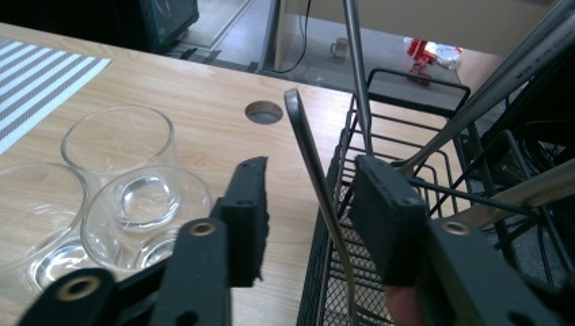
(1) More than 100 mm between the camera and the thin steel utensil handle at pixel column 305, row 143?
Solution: No
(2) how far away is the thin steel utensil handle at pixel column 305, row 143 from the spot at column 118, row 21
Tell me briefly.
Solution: Close to 1539 mm.
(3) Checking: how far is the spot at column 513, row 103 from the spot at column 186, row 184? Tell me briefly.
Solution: About 1400 mm apart.
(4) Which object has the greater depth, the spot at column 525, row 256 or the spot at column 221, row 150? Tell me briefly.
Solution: The spot at column 525, row 256, by depth.
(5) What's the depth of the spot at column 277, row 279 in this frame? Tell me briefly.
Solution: That's 239 mm.
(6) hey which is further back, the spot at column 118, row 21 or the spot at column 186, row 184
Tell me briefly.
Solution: The more distant is the spot at column 118, row 21.
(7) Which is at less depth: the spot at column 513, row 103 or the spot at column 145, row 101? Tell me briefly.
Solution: Pretty sure it's the spot at column 145, row 101.
